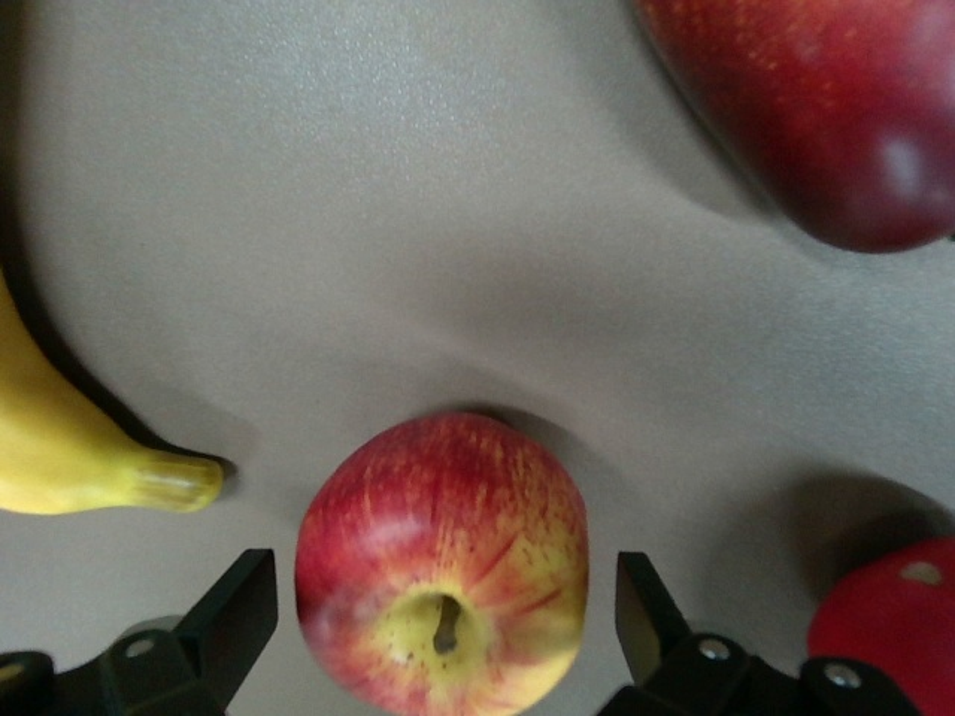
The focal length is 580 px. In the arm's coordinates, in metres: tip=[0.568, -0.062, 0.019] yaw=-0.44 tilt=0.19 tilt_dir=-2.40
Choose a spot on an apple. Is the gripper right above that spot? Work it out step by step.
Apple: pixel (442, 583)
Where the gripper would land: (446, 583)
Gap right in the image ≈ 0.005 m
Gap up in the image ≈ 0.027 m
Image right, in the arm's axes = (cos(yaw), sin(yaw)) = (cos(-0.44), sin(-0.44)) = (0.905, -0.426)
Image up, in the arm's axes = (-sin(yaw), cos(yaw)) = (0.426, 0.905)
Move = gap right × image right + gap up × image up = 0.005 × (0.905, -0.426) + 0.027 × (0.426, 0.905) = (0.016, 0.022) m
Target = tip + move = (0.568, -0.062) + (0.016, 0.022) = (0.584, -0.040) m
Length of the move = √(0.016² + 0.022²) = 0.027 m
Lined up (within 0.02 m)? 0.027 ≥ 0.02, so no
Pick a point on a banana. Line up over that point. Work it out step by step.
Banana: pixel (67, 448)
Where the gripper would land: (446, 583)
Gap right in the image ≈ -0.110 m
Gap up in the image ≈ 0.039 m
Image right, in the arm's axes = (cos(yaw), sin(yaw)) = (cos(-0.44), sin(-0.44)) = (0.905, -0.426)
Image up, in the arm's axes = (-sin(yaw), cos(yaw)) = (0.426, 0.905)
Move = gap right × image right + gap up × image up = -0.110 × (0.905, -0.426) + 0.039 × (0.426, 0.905) = (-0.083, 0.082) m
Target = tip + move = (0.568, -0.062) + (-0.083, 0.082) = (0.485, 0.020) m
Length of the move = √((-0.083)² + 0.082²) = 0.117 m
Already lined up (within 0.02 m)? 0.117 ≥ 0.02, so no
